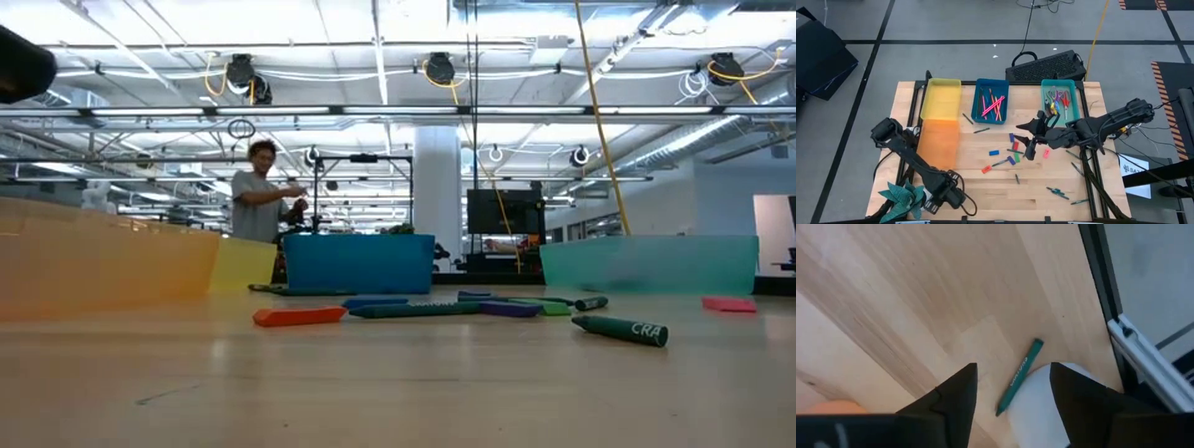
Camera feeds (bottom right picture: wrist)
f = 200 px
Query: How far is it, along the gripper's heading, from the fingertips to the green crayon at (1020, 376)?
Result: 6.8 centimeters
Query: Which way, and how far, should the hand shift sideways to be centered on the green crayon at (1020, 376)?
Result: right: 1.2 centimeters
